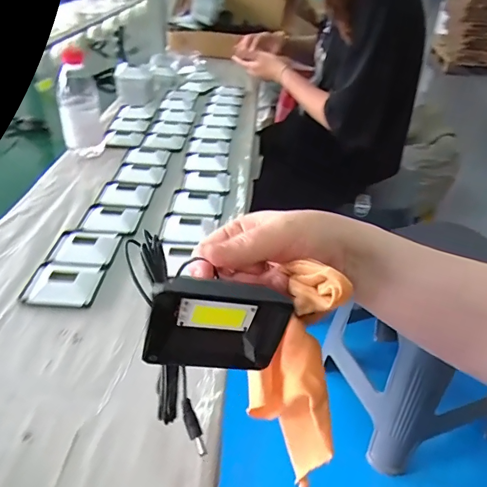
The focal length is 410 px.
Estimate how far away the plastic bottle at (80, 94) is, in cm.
69.1
